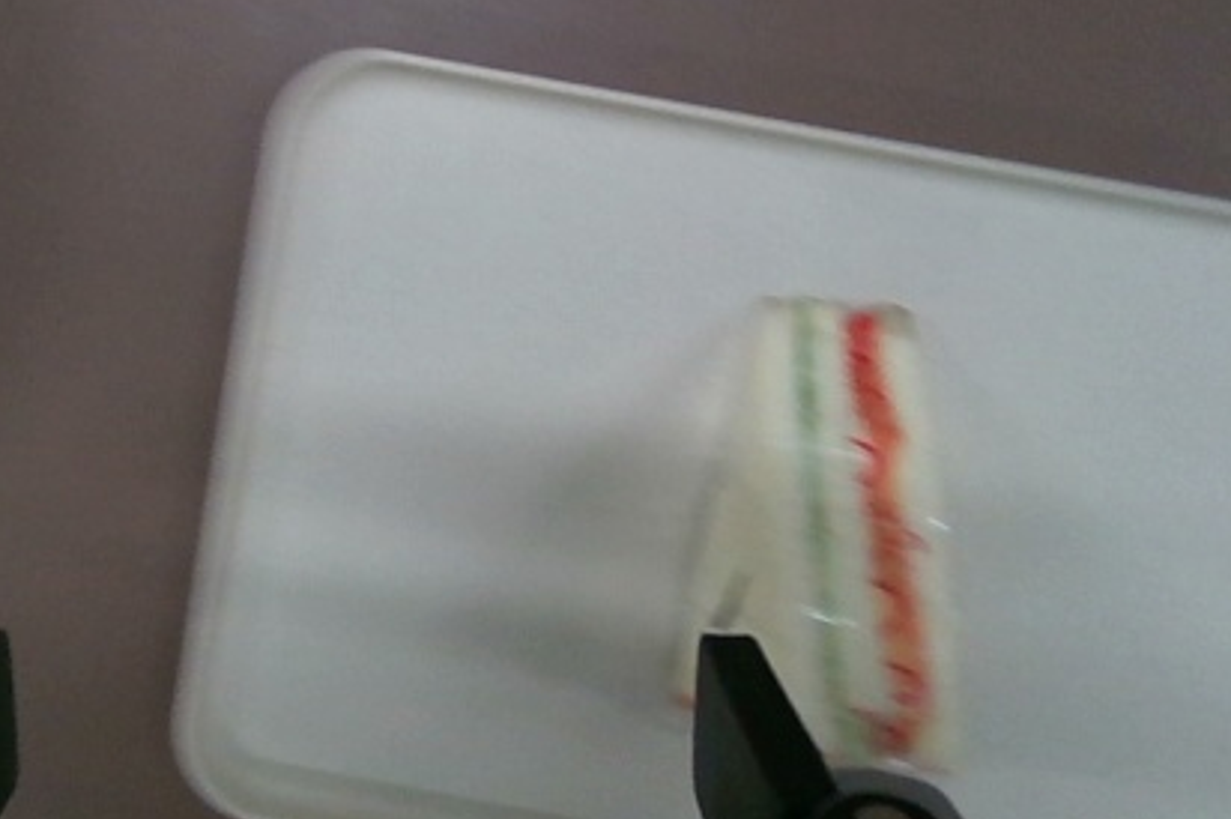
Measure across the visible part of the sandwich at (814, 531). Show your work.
Actual size ≈ 8.1 cm
Opposite edges: (690, 527), (944, 536)
Apparent size = √((944 − 690)² + (536 − 527)²) = 254 px
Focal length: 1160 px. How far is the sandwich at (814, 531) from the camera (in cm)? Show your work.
Distance from the camera = focal length × actual size / apparent size = 1160 × 8.1 / 254 = 37.0 cm
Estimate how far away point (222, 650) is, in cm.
39.7
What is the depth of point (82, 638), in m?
0.402
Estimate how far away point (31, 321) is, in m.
0.394
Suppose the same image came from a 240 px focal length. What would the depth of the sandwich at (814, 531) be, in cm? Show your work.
Distance from the camera = focal length × actual size / apparent size = 240 × 8.1 / 254 = 7.7 cm
